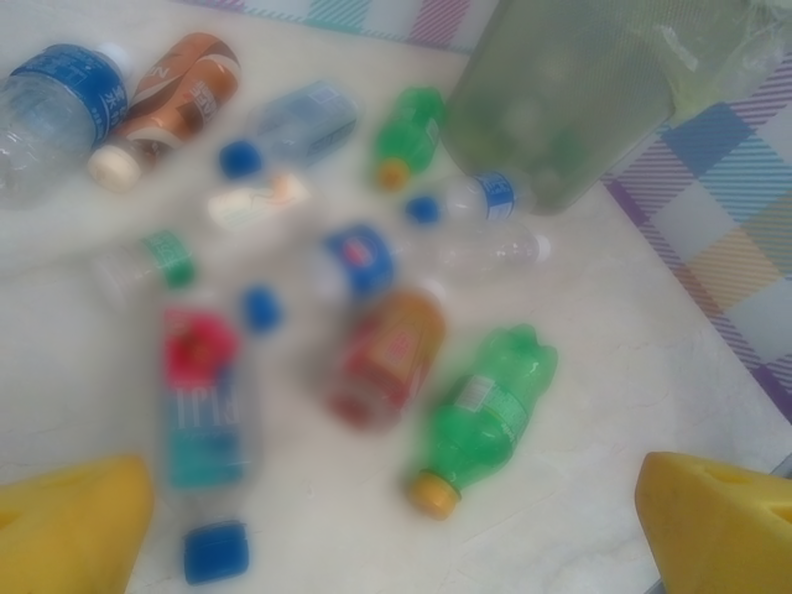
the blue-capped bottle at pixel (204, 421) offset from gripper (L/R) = Left by 9.6 cm.
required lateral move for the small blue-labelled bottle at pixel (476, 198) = Right.
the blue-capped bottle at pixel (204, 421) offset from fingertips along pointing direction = 13.0 cm.
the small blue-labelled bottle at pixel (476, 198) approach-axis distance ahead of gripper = 40.0 cm.
